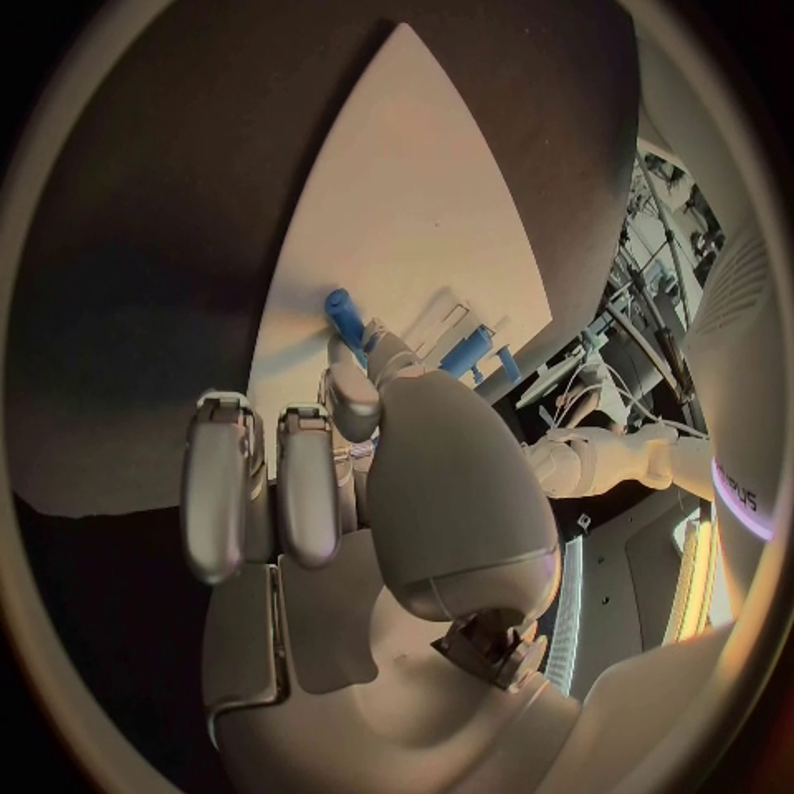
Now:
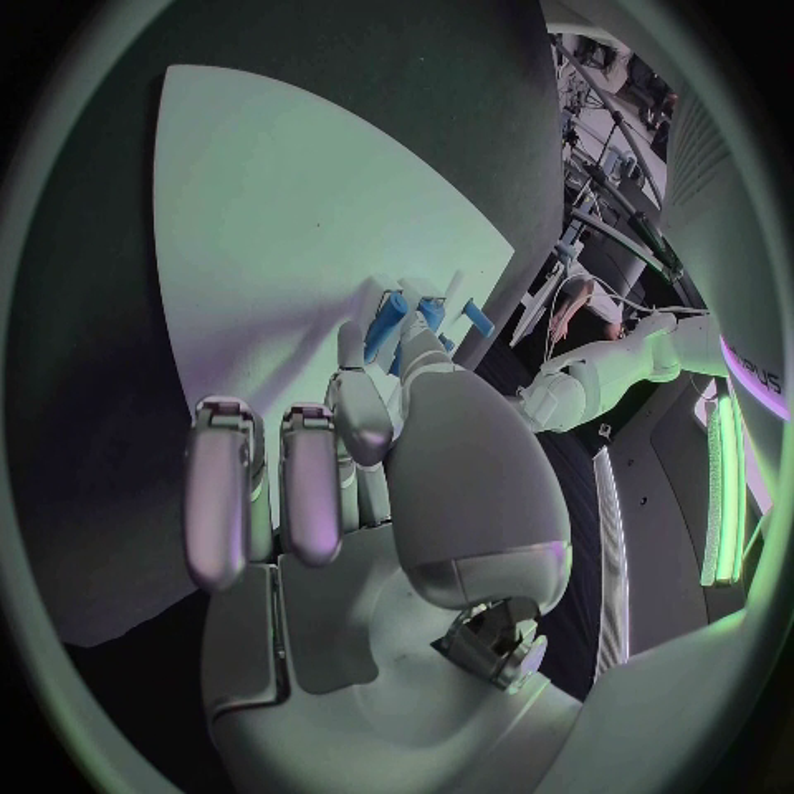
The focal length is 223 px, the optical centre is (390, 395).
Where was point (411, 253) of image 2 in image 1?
[482, 283]
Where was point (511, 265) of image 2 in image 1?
[545, 331]
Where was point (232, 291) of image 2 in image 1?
[356, 235]
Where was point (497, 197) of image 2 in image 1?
[554, 268]
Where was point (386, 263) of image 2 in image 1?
[463, 282]
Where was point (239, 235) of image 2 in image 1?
[383, 194]
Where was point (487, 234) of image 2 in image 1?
[537, 295]
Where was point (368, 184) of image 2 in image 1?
[478, 214]
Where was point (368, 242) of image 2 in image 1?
[460, 258]
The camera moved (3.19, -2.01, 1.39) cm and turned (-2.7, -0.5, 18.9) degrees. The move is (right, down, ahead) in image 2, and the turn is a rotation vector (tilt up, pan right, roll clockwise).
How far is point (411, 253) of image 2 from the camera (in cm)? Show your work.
Match in image 1: (482, 283)
Lens distortion: too large to triangulate
Depth ≈ 14.2 cm
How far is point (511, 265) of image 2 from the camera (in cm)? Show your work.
Match in image 1: (545, 331)
Lens distortion: too large to triangulate
Depth ≈ 32.8 cm
